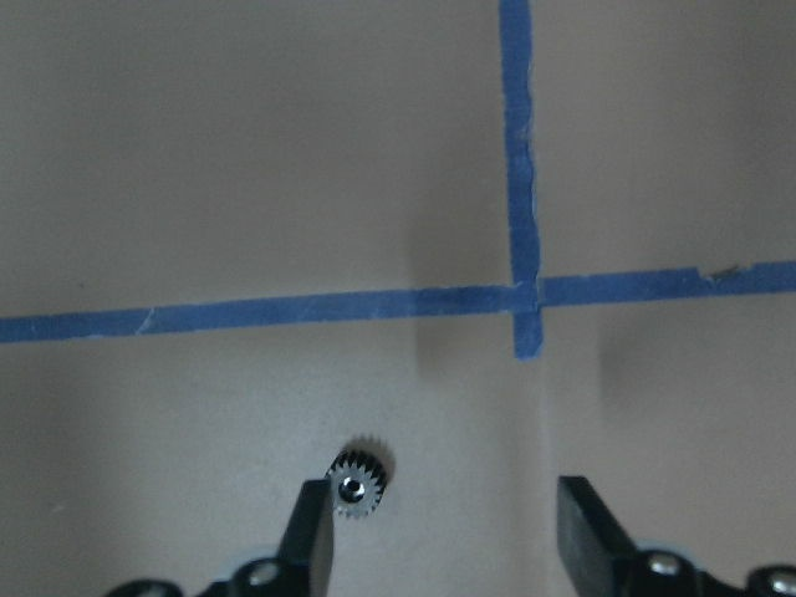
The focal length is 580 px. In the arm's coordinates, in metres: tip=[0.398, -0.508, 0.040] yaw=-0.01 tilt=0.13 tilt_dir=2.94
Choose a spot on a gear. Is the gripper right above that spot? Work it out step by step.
Gear: pixel (357, 475)
Where the gripper would land: (451, 446)
Gap right in the picture ≈ -0.034 m
Gap up in the picture ≈ -0.010 m
Picture right, in the arm's axes = (cos(yaw), sin(yaw)) = (cos(-0.01), sin(-0.01)) = (1.000, -0.010)
Picture up, in the arm's axes = (-sin(yaw), cos(yaw)) = (0.010, 1.000)
Move = gap right × picture right + gap up × picture up = -0.034 × (1.000, -0.010) + (-0.010) × (0.010, 1.000) = (-0.034, -0.010) m
Target = tip + move = (0.398, -0.508) + (-0.034, -0.010) = (0.364, -0.518) m
Distance to move = √((-0.034)² + (-0.010)²) = 0.035 m
Lined up (within 0.02 m)? 0.035 ≥ 0.02, so no
